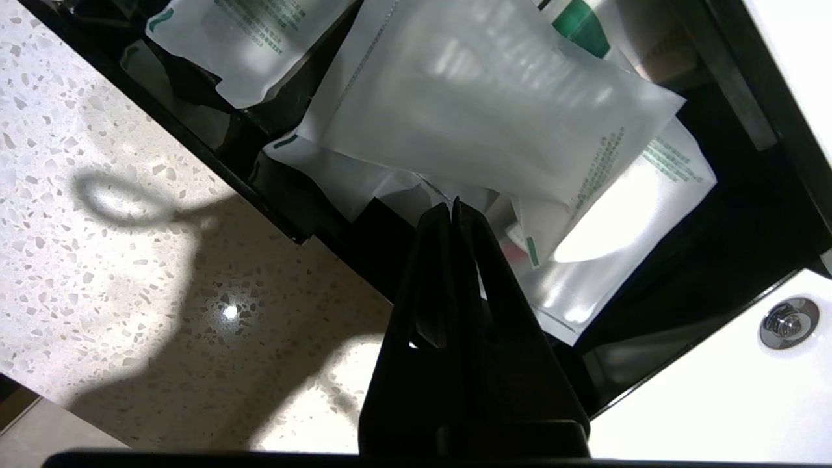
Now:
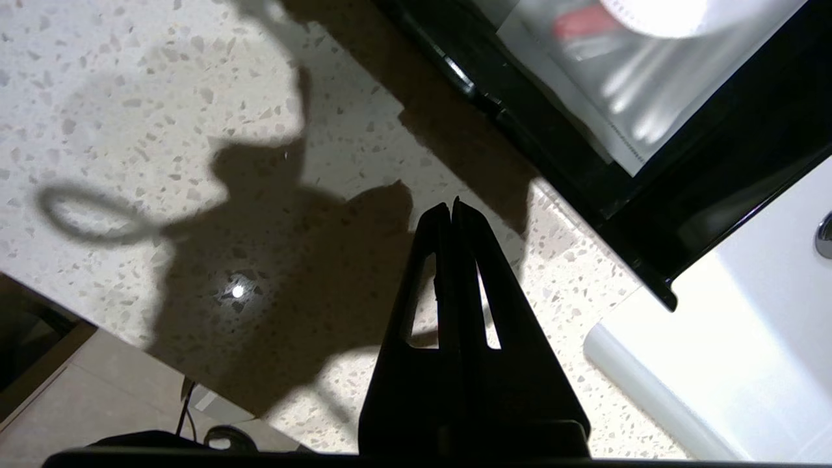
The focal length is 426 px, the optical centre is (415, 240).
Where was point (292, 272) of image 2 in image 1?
[264, 390]
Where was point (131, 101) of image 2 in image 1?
[139, 260]
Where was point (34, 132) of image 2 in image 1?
[59, 281]
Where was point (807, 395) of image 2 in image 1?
out of view
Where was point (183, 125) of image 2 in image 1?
[180, 279]
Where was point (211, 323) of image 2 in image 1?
[193, 427]
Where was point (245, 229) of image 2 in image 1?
[226, 356]
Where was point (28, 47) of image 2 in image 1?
[63, 222]
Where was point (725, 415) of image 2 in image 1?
out of view
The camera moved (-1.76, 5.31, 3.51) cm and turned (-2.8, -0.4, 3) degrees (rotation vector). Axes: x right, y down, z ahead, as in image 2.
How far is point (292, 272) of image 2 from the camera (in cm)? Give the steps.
Match in image 1: (264, 390)
Lens distortion: small
With the camera's turn undone = (264, 390) rotated by (2.8, 0.4, -3) degrees = (277, 374)
Shift in y = 374 - 272 = 102 px
Pixels from centre = 374 - 240 = 134 px
Depth = (focal length × move down - pixels from centre × move ahead) / shift = (426 × 5.31 - 134 × 3.51) / 102 = (2262.06 - 470.34) / 102 = 1791.72 / 102 = 17.6 cm
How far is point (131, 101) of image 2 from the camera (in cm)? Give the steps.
Match in image 1: (139, 260)
Lens distortion: small
With the camera's turn undone = (139, 260) rotated by (2.8, 0.4, -3) degrees = (145, 253)
Shift in y = 253 - 101 = 152 px
Pixels from centre = 253 - 240 = 13 px
Depth = (focal length × move down - pixels from centre × move ahead) / shift = (426 × 5.31 - 13 × 3.51) / 152 = (2262.06 - 45.63) / 152 = 2216.43 / 152 = 14.6 cm
